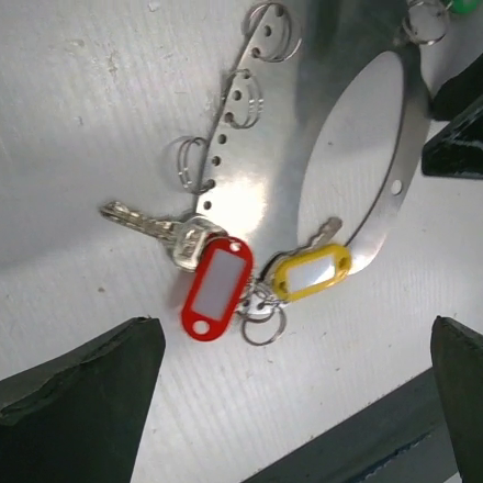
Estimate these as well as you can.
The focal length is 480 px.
Toward the yellow tag: must the red-tagged key shift left or right in the frame? right
Considering only width, is the red-tagged key too wide to pass between fingers opened to 0.043 m? no
